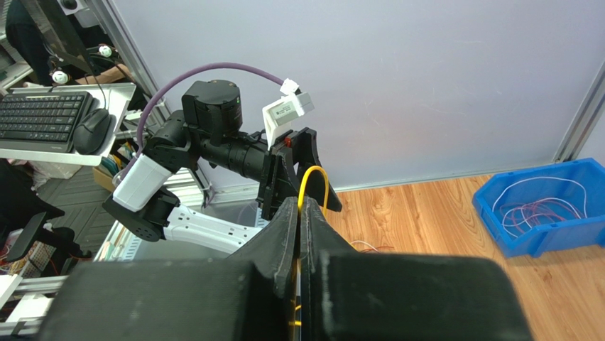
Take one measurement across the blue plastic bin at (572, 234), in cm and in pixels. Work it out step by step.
True size ≈ 17.7 cm
Edges: (536, 167), (548, 251)
Size in pixels = √((548 − 536)² + (251 − 167)²) = 85 px
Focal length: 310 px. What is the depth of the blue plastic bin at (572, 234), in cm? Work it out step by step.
Depth = focal length × true size / size in pixels = 310 × 17.7 / 85 = 64.6 cm
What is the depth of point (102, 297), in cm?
3.2
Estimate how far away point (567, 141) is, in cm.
80.3
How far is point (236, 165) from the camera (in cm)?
42.0
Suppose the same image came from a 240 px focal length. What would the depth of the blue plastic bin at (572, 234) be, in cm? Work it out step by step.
Depth = focal length × true size / size in pixels = 240 × 17.7 / 85 = 50.0 cm
